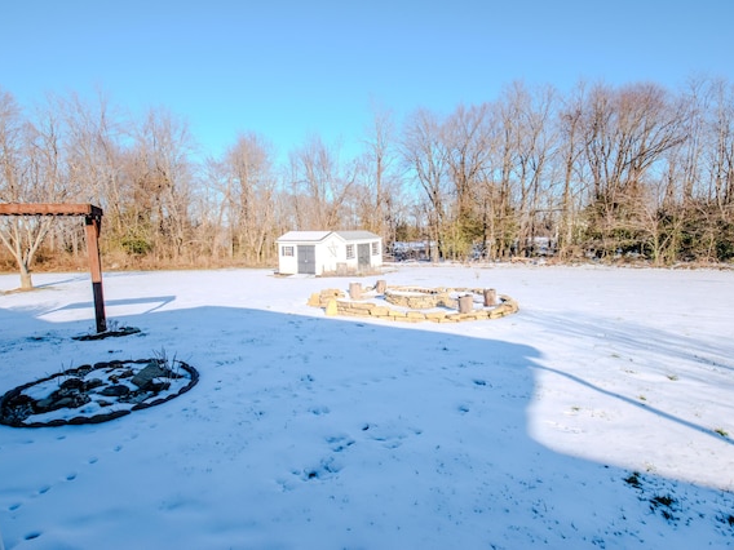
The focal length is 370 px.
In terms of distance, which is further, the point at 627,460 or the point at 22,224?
the point at 22,224

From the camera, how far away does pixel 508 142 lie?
2583 centimetres

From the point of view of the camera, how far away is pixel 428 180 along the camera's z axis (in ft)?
94.4

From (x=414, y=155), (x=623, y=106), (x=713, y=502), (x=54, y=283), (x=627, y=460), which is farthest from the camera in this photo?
(x=414, y=155)

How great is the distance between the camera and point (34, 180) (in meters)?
17.4

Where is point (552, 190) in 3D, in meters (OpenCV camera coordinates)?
(13.03, -5.94, 25.62)

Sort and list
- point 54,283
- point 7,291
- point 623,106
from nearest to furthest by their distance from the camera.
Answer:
point 7,291 → point 54,283 → point 623,106

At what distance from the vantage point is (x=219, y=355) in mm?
5952

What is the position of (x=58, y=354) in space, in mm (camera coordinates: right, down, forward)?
(-5029, 1299, 6214)

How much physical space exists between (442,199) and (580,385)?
993 inches

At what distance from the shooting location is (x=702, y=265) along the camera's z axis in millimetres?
18247

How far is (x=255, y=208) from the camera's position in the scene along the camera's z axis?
28.6 meters

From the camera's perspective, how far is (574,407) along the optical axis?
399cm

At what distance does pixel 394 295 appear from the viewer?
411 inches

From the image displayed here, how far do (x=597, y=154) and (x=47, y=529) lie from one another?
97.5 feet

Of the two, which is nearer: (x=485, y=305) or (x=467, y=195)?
(x=485, y=305)

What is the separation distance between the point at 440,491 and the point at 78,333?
26.8 feet

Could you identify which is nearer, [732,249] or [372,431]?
[372,431]

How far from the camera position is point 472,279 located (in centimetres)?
1603

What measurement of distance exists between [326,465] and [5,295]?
54.1 ft

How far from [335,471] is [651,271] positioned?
20228 mm

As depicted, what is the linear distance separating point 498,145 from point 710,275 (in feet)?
50.2

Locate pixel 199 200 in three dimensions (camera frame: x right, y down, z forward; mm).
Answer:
(-12666, -5644, 28527)
